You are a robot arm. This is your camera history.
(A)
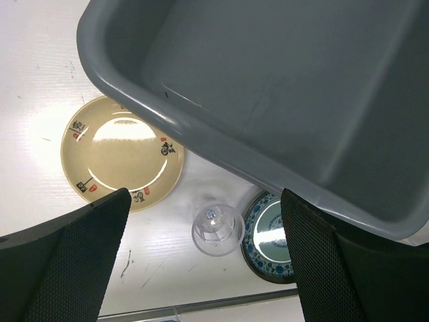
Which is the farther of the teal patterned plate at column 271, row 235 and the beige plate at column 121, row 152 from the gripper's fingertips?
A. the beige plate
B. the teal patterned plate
B.
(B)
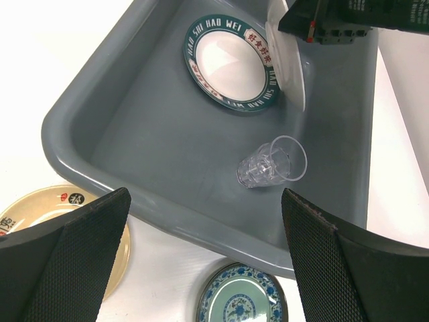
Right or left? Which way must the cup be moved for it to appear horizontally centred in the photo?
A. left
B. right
A.
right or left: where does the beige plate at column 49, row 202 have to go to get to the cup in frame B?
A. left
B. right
B.
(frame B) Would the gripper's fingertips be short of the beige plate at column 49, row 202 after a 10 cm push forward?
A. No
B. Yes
A.
